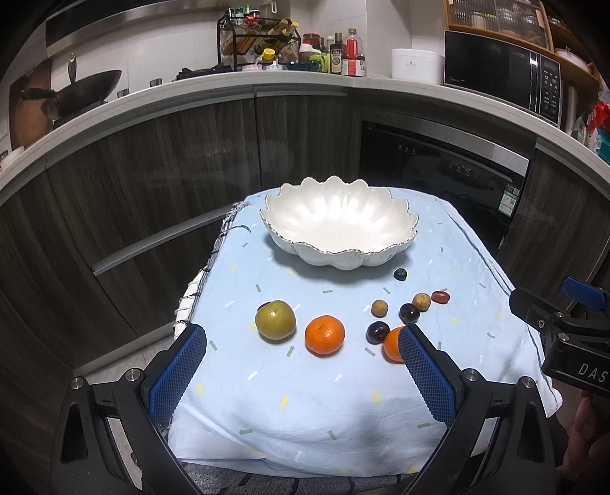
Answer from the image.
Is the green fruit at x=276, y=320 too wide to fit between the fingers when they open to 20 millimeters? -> Yes.
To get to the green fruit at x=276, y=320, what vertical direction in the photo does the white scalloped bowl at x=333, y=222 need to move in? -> Down.
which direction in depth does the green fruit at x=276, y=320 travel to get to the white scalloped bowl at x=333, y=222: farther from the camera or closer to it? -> Farther.
